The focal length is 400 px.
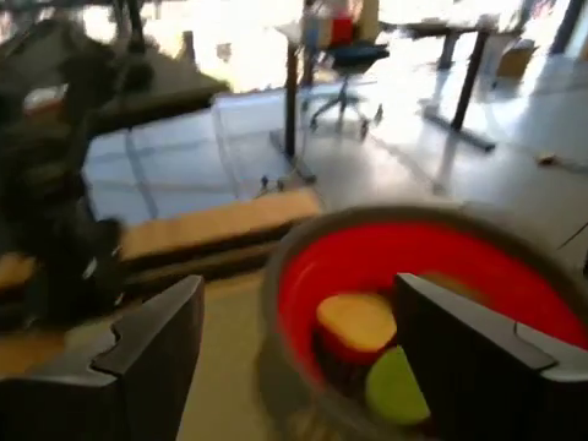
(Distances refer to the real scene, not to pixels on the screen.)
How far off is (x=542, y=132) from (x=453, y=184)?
1.145 metres

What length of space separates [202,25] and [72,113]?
3.030m

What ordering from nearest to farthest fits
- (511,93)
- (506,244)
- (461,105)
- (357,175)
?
(506,244) < (357,175) < (461,105) < (511,93)

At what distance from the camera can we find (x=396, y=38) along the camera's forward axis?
2.138 m

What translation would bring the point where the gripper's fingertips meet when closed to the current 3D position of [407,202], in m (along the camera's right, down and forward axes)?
(0.086, -0.033, 0.212)

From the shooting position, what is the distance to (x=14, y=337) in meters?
0.474

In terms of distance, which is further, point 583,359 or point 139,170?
point 139,170

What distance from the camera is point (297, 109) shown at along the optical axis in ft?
8.714

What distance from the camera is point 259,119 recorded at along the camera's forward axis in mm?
3235

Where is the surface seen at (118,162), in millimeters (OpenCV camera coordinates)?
(-1201, -398, 2625)

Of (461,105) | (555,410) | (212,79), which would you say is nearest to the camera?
(555,410)

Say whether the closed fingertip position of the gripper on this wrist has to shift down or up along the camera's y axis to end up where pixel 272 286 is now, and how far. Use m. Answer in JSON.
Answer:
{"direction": "down", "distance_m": 0.022}

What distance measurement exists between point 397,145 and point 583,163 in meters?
1.158

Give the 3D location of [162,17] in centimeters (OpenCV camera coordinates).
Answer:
(-102.3, -157.3, 299.3)

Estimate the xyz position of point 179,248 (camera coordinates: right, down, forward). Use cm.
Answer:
(-18.1, 4.3, 61.5)

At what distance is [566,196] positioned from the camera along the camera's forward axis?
2341 millimetres

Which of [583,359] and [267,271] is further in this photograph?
[267,271]

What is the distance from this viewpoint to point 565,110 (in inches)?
133.96

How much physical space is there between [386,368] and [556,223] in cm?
226.6

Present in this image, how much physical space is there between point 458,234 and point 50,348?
47.3 centimetres

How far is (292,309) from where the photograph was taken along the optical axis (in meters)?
0.265

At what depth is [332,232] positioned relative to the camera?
0.308 metres

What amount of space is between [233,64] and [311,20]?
151.4cm

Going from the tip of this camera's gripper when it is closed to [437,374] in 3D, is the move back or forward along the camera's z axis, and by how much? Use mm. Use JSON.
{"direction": "back", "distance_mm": 23}

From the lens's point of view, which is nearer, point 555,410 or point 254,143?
point 555,410

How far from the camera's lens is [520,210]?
222.5cm

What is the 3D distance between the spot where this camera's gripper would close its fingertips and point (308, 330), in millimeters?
176
